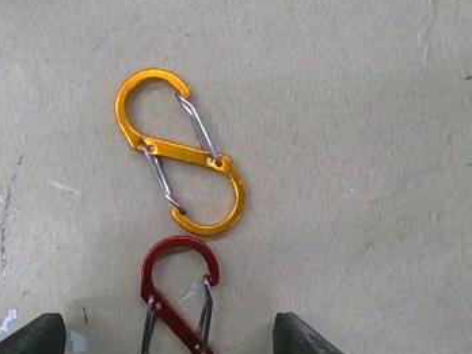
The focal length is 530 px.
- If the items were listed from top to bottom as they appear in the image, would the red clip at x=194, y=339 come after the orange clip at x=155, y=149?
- yes
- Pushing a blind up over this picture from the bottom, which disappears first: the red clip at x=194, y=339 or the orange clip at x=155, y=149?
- the red clip
